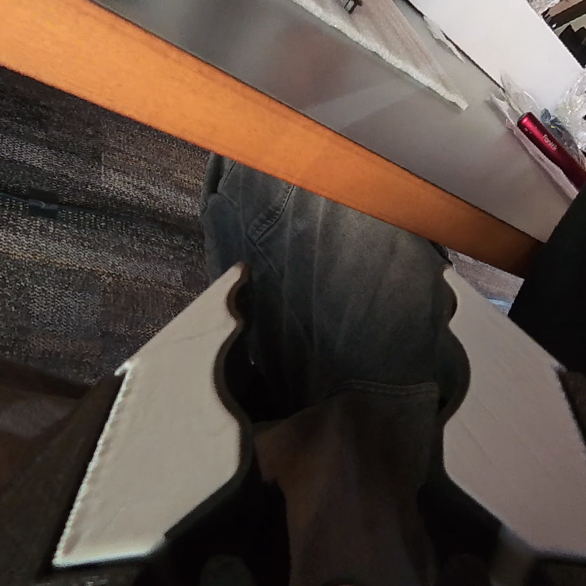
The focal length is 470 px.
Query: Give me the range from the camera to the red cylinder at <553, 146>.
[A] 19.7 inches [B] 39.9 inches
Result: A
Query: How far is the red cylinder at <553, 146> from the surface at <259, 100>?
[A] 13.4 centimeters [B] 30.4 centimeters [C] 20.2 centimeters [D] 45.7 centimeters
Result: D
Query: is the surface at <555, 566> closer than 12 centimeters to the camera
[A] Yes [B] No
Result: A
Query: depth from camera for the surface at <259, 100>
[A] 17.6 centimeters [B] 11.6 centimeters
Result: A
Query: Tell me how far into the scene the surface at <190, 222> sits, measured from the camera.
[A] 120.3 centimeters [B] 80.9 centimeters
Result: A
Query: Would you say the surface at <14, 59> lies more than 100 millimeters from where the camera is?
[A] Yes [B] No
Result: A
